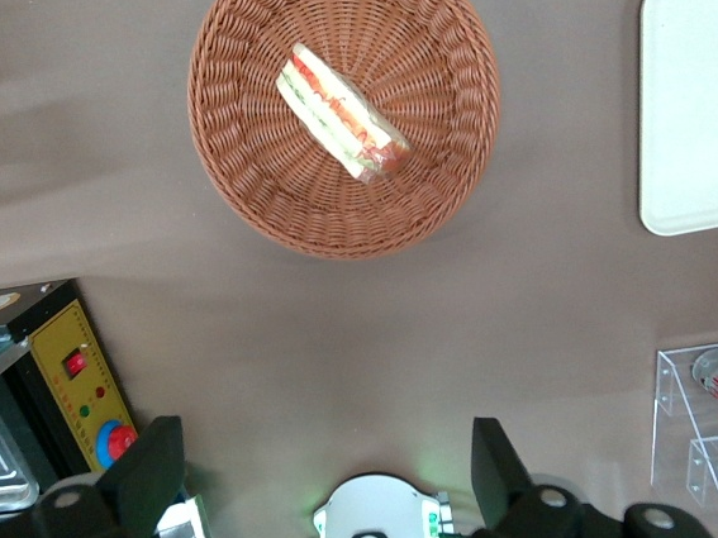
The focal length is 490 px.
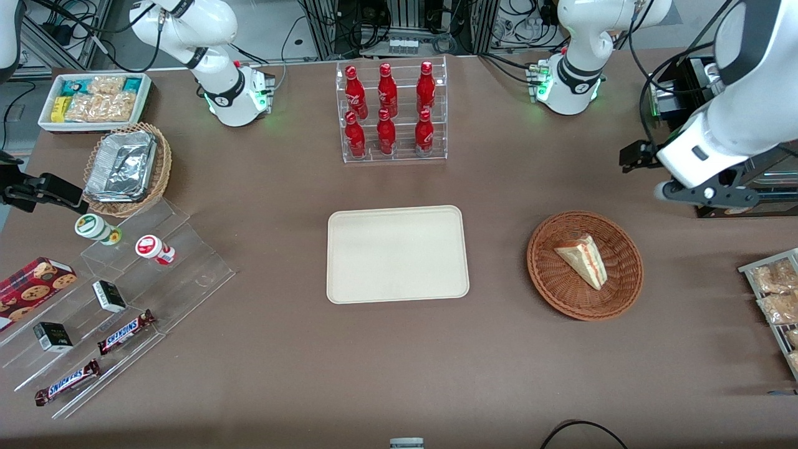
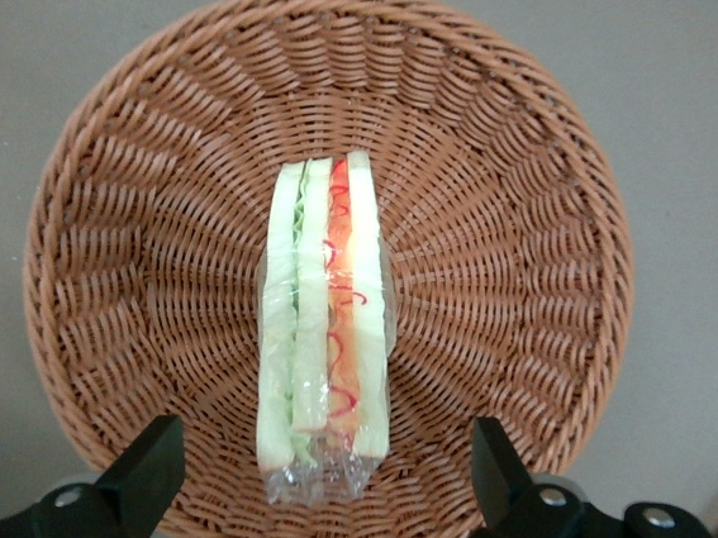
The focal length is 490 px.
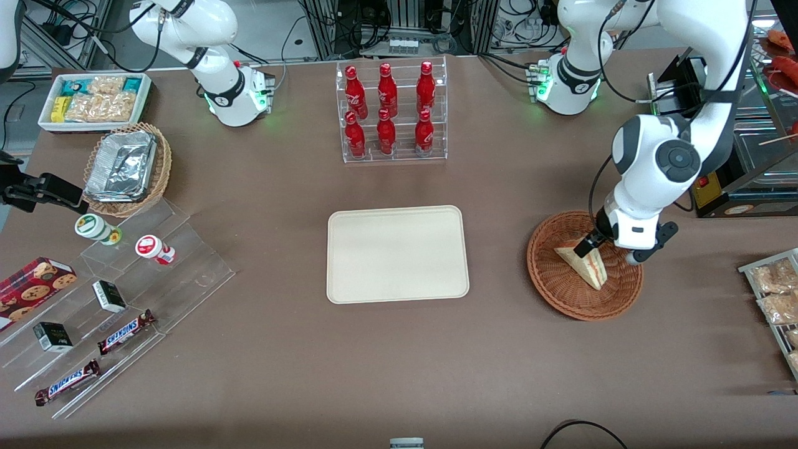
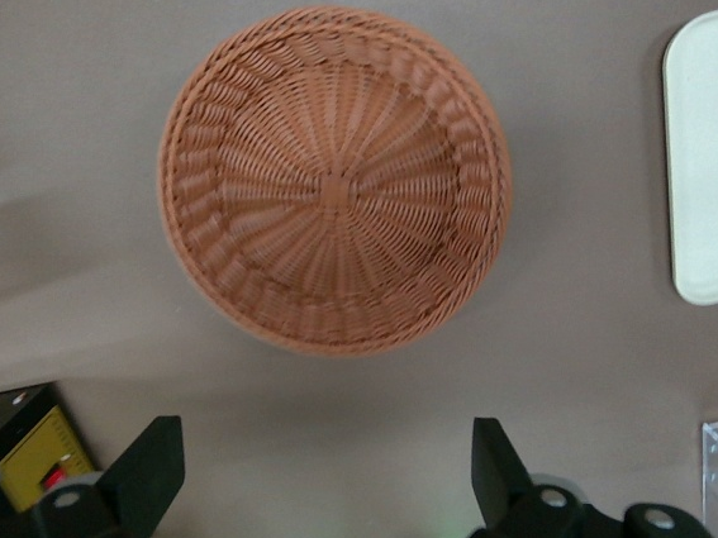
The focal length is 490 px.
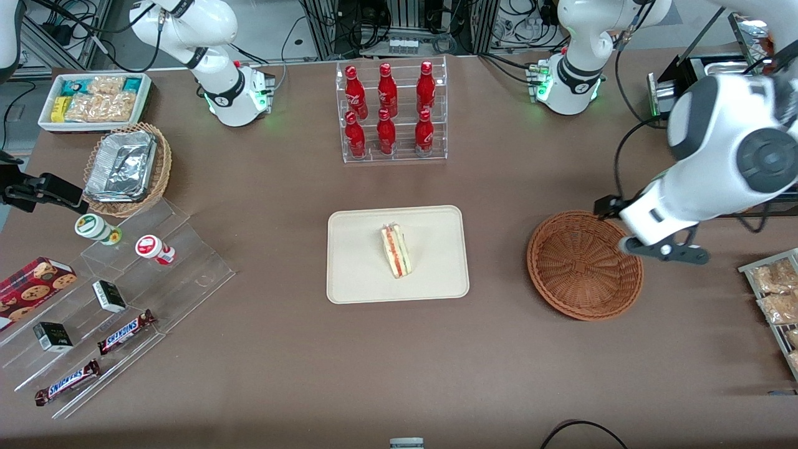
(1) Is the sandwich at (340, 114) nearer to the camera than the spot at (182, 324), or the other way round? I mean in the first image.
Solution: Of the spot at (182, 324) and the sandwich at (340, 114), nearest the camera position is the sandwich at (340, 114).
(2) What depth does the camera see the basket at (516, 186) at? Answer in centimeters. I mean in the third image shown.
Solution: The basket at (516, 186) appears at a camera distance of 26.8 centimeters.
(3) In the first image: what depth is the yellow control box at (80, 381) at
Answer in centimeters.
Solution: The distance from the camera to the yellow control box at (80, 381) comes out to 58.7 centimeters.
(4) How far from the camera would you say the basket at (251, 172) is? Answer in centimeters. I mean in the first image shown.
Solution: The depth of the basket at (251, 172) is 52.4 centimeters.
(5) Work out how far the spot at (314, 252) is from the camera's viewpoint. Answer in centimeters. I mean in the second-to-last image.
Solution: Along the camera's viewing axis, the spot at (314, 252) is 47.5 centimeters out.
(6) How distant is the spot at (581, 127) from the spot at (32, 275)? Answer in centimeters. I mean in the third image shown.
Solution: The Euclidean distance from the spot at (32, 275) to the spot at (581, 127) measures 27.1 centimeters.
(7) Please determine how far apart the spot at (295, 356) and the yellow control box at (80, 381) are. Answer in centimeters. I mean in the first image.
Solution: The segment joining the spot at (295, 356) and the yellow control box at (80, 381) has a length of 25.5 centimeters.
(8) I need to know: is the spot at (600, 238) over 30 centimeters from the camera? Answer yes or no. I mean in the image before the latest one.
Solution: Yes
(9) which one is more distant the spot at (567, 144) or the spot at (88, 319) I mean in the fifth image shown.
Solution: Between the spot at (567, 144) and the spot at (88, 319), the greater distance from the camera belongs to the spot at (88, 319).
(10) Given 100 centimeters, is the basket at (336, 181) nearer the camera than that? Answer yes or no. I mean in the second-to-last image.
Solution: Yes
